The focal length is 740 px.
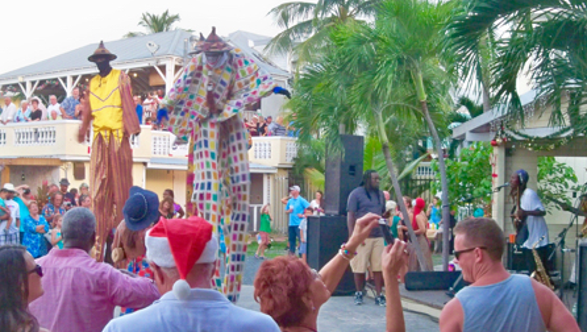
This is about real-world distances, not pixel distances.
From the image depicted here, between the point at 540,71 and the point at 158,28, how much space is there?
4163 centimetres

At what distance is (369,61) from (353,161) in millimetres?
1578

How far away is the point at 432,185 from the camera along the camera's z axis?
65.7 ft

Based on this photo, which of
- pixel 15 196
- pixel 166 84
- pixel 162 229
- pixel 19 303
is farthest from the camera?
pixel 166 84

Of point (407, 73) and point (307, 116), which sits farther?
point (307, 116)

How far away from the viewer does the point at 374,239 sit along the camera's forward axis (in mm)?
10658

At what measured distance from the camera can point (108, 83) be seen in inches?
266

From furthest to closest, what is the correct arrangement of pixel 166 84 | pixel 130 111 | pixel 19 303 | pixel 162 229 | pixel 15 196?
1. pixel 166 84
2. pixel 15 196
3. pixel 130 111
4. pixel 19 303
5. pixel 162 229

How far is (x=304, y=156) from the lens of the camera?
83.8 feet

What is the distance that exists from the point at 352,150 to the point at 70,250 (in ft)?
27.2

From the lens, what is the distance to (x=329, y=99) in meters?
12.5

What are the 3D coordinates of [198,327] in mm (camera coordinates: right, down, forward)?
(-283, 478, 2161)

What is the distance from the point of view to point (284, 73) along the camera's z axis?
1286 inches

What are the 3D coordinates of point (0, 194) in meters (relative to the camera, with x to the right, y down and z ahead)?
(-4.50, 0.43, 11.10)

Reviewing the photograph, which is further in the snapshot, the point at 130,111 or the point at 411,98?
the point at 411,98

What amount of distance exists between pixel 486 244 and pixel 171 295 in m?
1.62

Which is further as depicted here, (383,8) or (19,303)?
(383,8)

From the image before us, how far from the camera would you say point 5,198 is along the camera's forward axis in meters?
10.6

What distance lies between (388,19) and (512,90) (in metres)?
2.89

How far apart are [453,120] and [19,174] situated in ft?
44.4

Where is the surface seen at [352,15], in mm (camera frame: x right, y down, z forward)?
(2341, -6050, 29978)

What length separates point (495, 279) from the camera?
10.6 feet

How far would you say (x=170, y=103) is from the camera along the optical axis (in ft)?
17.7
